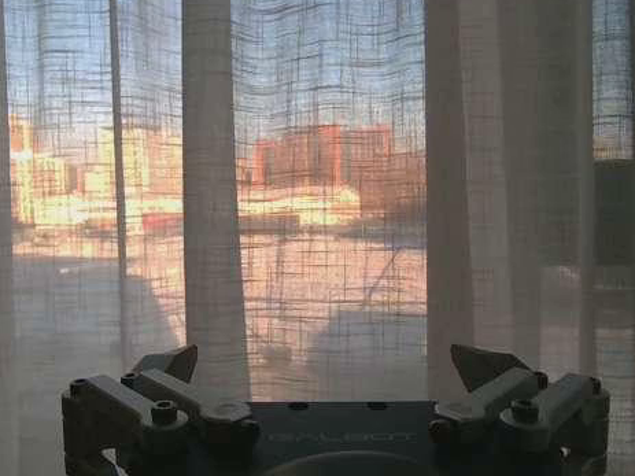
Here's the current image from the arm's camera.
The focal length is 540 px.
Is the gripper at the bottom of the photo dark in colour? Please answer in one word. Yes
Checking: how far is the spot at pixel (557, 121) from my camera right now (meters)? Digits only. 1.33
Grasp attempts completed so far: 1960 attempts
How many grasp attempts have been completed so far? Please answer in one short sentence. A total of 1960 grasp attempts have been completed so far.
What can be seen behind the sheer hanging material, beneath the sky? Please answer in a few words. Sunlit buildings
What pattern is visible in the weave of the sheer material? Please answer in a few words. Irregular crosshatched lines
